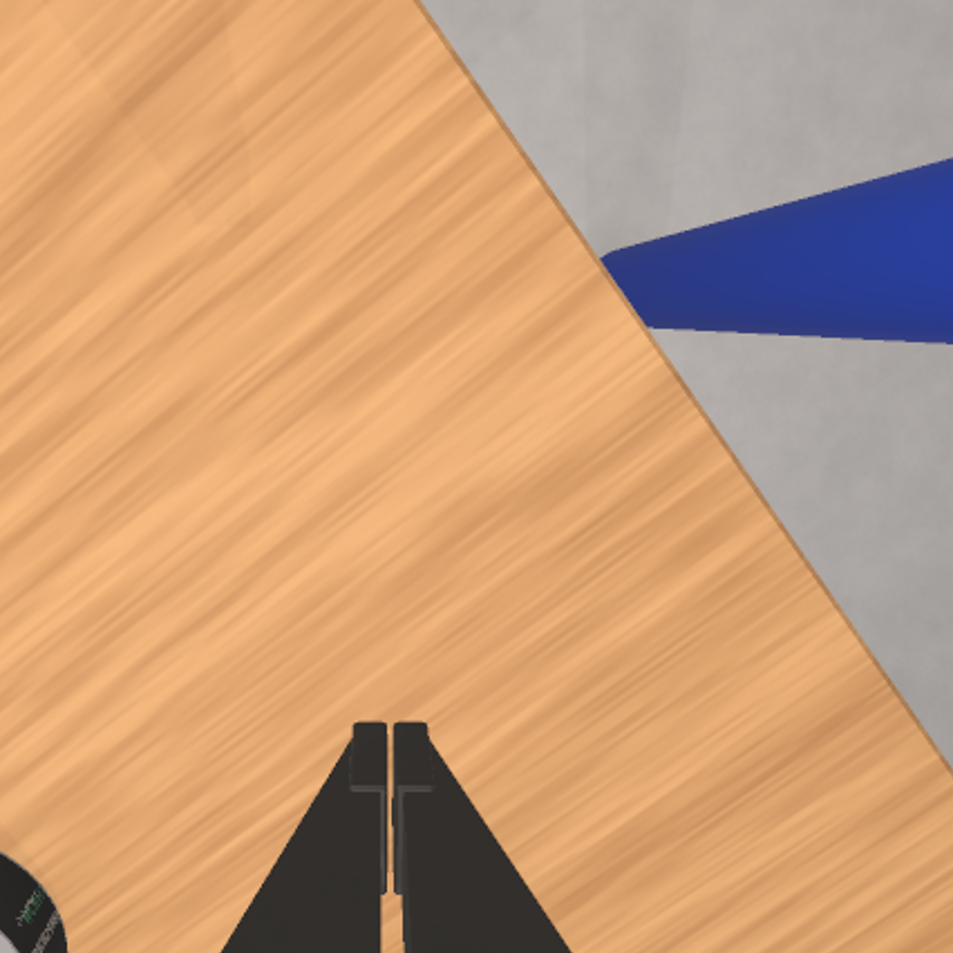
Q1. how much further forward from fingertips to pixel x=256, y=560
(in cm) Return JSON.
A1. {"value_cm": 11.9}

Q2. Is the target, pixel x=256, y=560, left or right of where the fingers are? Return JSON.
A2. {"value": "left"}

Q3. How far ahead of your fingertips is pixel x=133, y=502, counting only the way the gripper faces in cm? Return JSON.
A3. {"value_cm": 11.9}

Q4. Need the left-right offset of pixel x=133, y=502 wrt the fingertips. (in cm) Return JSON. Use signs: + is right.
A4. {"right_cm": -7.5}

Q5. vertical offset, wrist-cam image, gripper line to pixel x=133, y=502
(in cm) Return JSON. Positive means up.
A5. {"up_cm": 2.2}

